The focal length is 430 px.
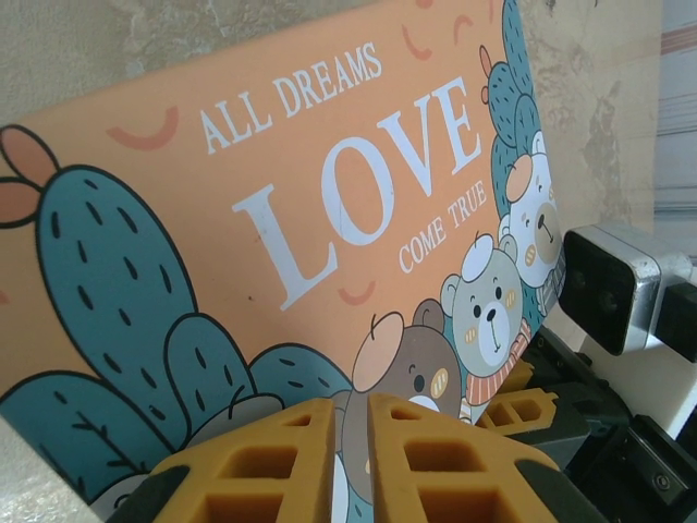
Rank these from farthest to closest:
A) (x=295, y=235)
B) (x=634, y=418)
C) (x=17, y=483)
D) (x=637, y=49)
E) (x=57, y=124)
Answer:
(x=637, y=49) > (x=634, y=418) > (x=17, y=483) > (x=295, y=235) > (x=57, y=124)

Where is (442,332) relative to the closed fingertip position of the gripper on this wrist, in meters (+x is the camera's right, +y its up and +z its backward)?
(0.029, 0.012, -0.033)

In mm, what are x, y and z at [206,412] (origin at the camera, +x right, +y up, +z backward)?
(-26, -29, -79)

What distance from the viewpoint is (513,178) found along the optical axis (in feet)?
0.488

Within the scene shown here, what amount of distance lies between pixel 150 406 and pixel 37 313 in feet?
0.078

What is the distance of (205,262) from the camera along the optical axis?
7.7 cm

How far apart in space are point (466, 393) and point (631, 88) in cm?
47.4

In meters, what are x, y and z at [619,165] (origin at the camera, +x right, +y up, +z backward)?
(0.290, 0.099, -0.443)

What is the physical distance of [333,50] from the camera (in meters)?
0.094

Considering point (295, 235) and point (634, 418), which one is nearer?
point (295, 235)

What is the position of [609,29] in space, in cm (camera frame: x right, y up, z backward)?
(25.2, 21.7, -39.9)

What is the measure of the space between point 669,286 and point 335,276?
12.9 centimetres

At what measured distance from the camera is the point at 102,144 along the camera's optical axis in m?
0.065

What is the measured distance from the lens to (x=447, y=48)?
0.120 m

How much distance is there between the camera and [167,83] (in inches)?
2.78

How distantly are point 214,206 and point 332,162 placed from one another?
3.0 cm

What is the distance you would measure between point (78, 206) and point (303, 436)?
5.1 cm

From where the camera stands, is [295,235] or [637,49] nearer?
[295,235]

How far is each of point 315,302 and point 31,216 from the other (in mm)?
54

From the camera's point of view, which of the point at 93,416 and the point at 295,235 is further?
the point at 295,235

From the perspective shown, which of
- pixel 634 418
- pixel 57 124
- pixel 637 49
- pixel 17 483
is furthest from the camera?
pixel 637 49

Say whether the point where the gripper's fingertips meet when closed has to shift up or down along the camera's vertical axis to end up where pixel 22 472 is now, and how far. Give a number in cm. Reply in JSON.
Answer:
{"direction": "down", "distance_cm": 2.7}

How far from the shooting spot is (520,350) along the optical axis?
16.0cm

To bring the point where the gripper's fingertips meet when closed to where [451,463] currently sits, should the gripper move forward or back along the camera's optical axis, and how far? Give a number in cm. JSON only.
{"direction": "back", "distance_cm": 2.1}

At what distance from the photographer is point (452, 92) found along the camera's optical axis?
0.403 ft

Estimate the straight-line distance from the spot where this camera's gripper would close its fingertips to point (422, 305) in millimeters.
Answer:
40

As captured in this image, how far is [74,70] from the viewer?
12.3cm
